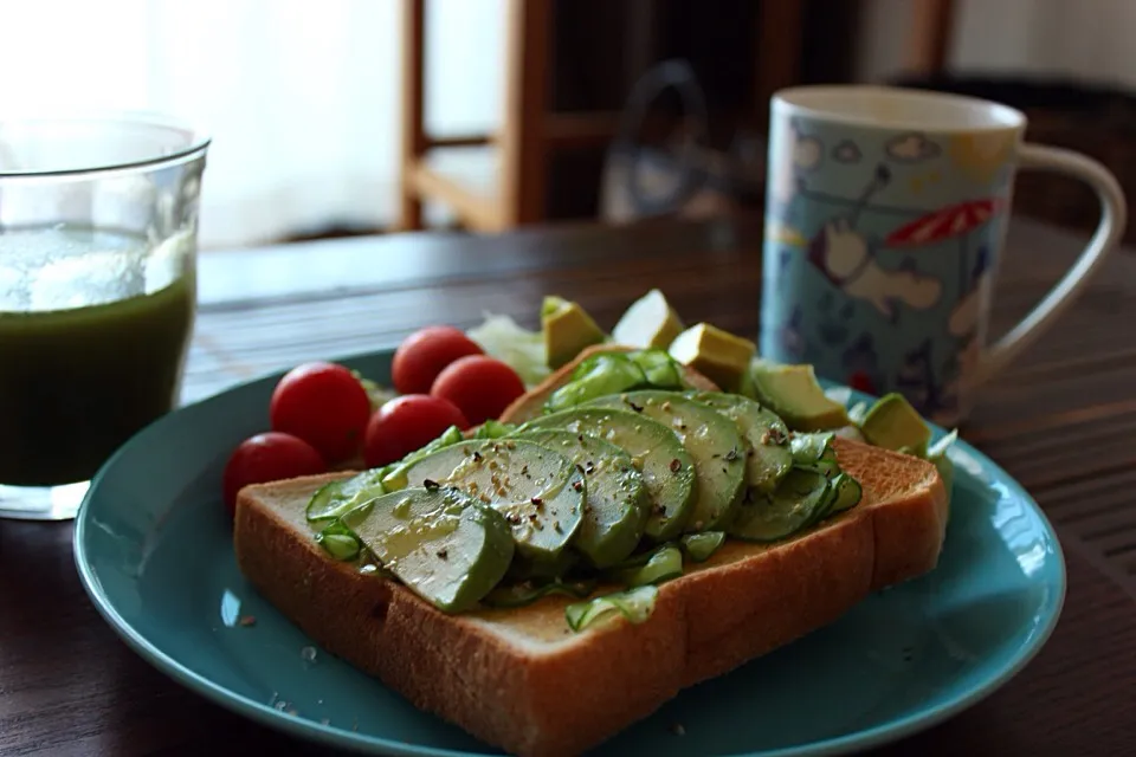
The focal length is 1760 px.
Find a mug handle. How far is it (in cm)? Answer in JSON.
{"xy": [1083, 261], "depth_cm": 52.9}
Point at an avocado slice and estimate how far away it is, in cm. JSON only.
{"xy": [511, 489], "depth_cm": 39.9}
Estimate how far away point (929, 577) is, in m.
0.43
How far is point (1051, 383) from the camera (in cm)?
56.9
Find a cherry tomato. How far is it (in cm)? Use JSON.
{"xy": [268, 463], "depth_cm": 45.1}
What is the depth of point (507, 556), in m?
0.38
